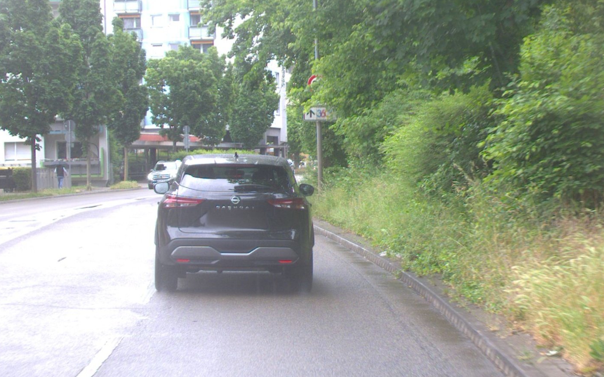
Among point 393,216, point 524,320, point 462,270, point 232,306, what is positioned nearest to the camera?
point 524,320

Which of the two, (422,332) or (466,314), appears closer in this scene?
(422,332)

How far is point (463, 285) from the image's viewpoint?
53.9ft

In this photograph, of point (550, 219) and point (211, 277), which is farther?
point (211, 277)

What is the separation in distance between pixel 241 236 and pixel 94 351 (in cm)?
452

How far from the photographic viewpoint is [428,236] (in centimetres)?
2059

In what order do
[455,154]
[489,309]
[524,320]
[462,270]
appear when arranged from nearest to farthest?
[524,320] → [489,309] → [462,270] → [455,154]

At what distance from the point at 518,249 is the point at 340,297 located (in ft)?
7.91

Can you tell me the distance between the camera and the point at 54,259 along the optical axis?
22342 mm

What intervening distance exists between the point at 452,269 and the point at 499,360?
5.84 metres

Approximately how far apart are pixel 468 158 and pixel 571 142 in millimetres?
6607

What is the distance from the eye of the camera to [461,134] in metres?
20.9

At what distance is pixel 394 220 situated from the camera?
24.5m

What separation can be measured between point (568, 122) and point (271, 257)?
11.9 feet

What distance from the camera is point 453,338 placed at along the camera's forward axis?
12.6 meters

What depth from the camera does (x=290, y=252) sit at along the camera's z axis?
1593 centimetres

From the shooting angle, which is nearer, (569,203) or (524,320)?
(524,320)

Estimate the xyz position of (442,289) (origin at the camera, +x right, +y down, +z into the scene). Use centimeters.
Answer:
(153, 110, 1612)

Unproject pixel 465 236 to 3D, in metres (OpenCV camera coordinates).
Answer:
(2.07, 0.60, 18.67)

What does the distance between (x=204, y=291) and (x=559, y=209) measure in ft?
15.2

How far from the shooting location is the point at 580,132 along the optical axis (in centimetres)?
1421

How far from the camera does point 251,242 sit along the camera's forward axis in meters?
15.9

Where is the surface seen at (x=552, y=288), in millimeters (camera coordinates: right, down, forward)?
(1868, 737, 10966)
